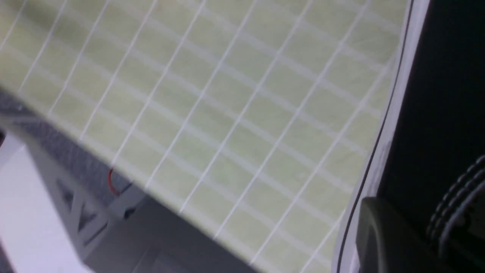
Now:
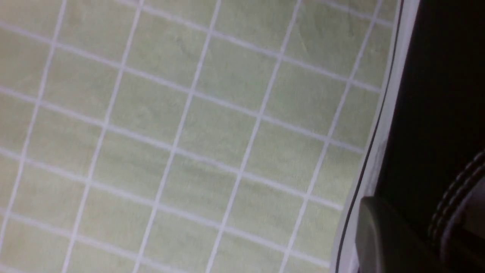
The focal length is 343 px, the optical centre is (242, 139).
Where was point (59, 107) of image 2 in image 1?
[143, 54]
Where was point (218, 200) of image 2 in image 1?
[219, 132]
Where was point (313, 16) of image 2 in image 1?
[302, 35]
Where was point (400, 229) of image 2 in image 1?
on the gripper
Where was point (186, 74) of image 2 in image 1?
[220, 52]
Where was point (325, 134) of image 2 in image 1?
[292, 108]
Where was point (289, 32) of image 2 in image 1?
[286, 41]
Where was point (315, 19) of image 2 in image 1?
[302, 37]
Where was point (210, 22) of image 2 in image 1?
[241, 25]
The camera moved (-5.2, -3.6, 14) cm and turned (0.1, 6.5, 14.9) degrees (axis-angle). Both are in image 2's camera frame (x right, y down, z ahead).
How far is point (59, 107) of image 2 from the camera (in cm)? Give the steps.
In image 1: (143, 54)
Lens distortion: small
With the camera's turn undone = (143, 54) rotated by (-0.1, -6.5, -14.9) degrees = (80, 86)
Disparity in x = 80 - 59 = 21 px
Pixels from centre = 80 - 242 = -162 px
Depth = (focal length * move right - pixels from centre * move ahead) / disparity = (343 * (-5.2) - (-162) * 14) / 21 = (-1783.6 - (-2268)) / 21 = 484.4 / 21 = 23.1 cm
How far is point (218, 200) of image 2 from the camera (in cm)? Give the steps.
In image 1: (219, 132)
Lens distortion: small
With the camera's turn undone = (219, 132) rotated by (-0.1, -6.5, -14.9) degrees = (179, 144)
Disparity in y = 144 - 200 = -56 px
Pixels from centre = 144 - 139 = 5 px
Depth = (focal length * move down - pixels from centre * move ahead) / disparity = (343 * (-3.6) - 5 * 14) / (-56) = (-1234.8 - 70) / (-56) = -1304.8 / (-56) = 23.3 cm
